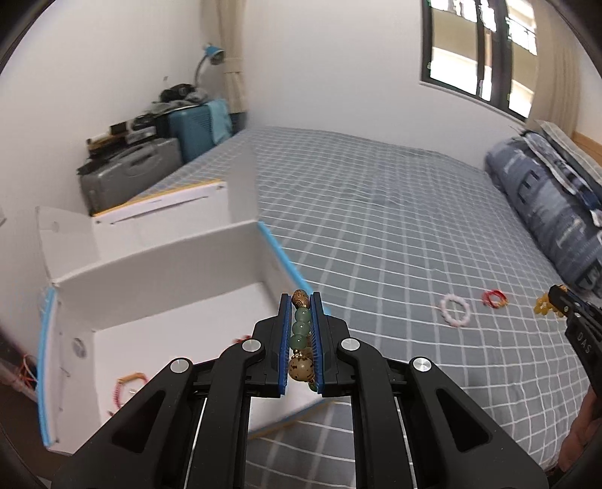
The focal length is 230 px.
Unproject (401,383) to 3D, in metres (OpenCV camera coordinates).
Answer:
(0.033, 0.044, 0.060)

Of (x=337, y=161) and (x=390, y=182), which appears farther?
(x=337, y=161)

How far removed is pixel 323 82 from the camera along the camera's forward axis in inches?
38.80

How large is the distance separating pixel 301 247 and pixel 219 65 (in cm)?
122.5

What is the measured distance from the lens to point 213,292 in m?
0.341

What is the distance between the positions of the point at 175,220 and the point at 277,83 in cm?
103.8

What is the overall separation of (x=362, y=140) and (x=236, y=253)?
40.52 inches

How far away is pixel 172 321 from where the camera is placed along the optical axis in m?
0.302

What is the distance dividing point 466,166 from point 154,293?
136.1cm

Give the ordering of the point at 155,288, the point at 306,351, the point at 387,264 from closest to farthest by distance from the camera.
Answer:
the point at 306,351 < the point at 155,288 < the point at 387,264

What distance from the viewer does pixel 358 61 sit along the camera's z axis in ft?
2.829

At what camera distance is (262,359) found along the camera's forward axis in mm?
73

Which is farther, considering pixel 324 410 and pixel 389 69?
pixel 389 69

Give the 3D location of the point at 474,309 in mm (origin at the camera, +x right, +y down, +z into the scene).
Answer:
(326, 117, 331)

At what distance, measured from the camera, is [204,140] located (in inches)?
38.84

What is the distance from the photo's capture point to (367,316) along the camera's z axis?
1.083 ft

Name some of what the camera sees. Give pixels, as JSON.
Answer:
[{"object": "pale pink bead bracelet", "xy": [455, 310]}, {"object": "brown-and-green beaded bracelet", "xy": [301, 331]}]

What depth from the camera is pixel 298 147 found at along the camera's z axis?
0.993 meters
